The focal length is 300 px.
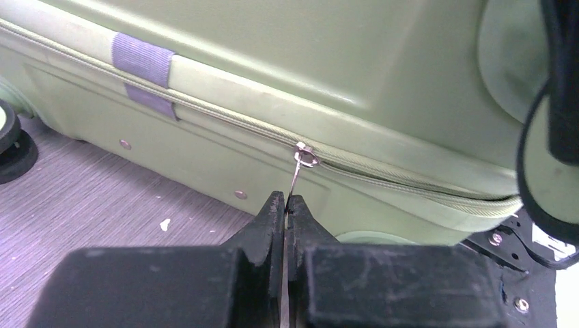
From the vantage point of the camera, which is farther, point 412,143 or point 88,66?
point 88,66

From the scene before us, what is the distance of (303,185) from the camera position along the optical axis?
170mm

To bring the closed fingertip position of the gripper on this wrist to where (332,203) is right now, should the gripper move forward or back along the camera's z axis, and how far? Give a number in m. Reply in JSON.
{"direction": "forward", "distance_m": 0.021}

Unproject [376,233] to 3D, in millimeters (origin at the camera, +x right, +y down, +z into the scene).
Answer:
(50, 39, 170)

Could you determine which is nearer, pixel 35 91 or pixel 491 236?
pixel 35 91

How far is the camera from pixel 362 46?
109 millimetres

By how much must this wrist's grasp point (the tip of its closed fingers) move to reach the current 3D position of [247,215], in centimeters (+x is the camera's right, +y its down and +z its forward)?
(-3.3, 2.5, 10.3)

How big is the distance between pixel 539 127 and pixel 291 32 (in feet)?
0.288

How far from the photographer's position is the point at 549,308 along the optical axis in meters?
0.243

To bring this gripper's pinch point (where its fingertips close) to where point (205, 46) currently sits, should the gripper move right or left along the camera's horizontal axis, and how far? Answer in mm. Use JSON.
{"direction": "left", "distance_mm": 36}

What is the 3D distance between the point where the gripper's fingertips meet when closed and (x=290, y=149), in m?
0.026

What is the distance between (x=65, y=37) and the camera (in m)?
0.159

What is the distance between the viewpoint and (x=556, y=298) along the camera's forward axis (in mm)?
250

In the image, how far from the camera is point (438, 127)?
0.117 metres

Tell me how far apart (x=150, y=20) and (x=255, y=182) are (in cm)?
10.7

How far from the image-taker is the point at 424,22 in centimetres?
9.6

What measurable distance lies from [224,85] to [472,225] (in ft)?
0.441

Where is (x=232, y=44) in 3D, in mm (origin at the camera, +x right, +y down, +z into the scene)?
(-25, -54, 131)

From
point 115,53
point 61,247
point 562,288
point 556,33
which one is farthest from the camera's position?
point 562,288

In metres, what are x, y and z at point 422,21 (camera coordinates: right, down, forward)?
(0.044, -0.048, 0.096)

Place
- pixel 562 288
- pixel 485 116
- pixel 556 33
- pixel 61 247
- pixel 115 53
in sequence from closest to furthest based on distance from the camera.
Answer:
pixel 556 33 < pixel 485 116 < pixel 115 53 < pixel 61 247 < pixel 562 288

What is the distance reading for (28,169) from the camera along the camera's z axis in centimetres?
24.1

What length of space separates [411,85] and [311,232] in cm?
6.7

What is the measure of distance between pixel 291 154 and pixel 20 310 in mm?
196

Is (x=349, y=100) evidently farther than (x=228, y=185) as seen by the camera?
No

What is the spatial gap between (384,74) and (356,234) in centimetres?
9.8

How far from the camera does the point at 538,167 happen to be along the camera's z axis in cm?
7.9
